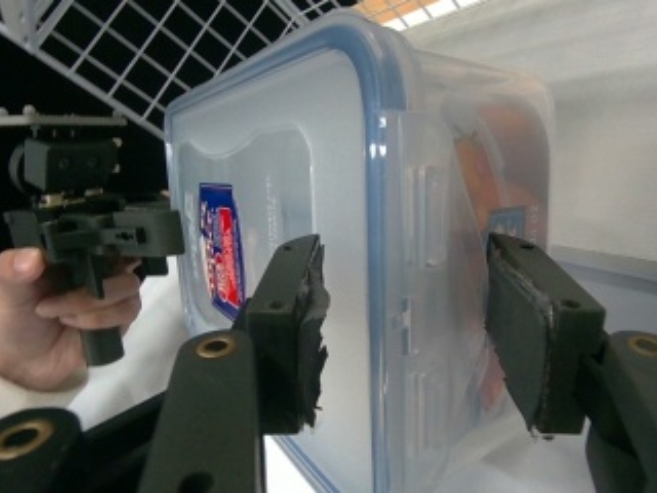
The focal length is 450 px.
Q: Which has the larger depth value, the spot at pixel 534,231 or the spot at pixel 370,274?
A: The spot at pixel 534,231.
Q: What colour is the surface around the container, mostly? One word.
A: White
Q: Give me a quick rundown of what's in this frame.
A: A clear plastic container with a blue-edged lid and a red and blue label sits between two dark gripper jaws, with something orange-red visible inside it. At the left, a hand holds another black gripper-like device. White wire mesh runs across the top, and there are pale surfaces behind and below.
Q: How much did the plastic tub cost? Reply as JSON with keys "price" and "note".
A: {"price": null, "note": "can't tell the price from the photo"}
